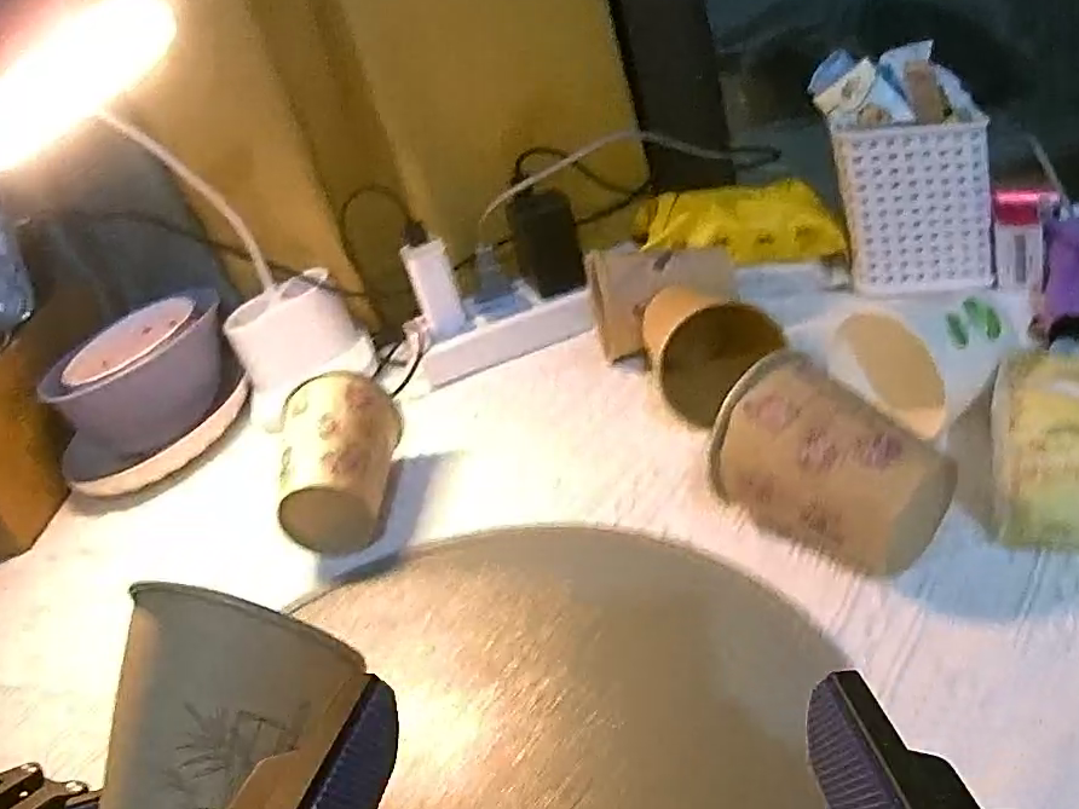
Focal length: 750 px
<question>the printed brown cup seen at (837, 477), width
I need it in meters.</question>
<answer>0.06 meters.</answer>
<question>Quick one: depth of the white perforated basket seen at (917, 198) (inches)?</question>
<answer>16 inches.</answer>
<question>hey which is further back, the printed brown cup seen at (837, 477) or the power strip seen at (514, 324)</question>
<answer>The power strip.</answer>
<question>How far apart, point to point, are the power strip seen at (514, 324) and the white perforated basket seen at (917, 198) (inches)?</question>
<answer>11 inches.</answer>
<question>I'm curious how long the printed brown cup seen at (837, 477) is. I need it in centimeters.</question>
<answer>10 centimeters.</answer>
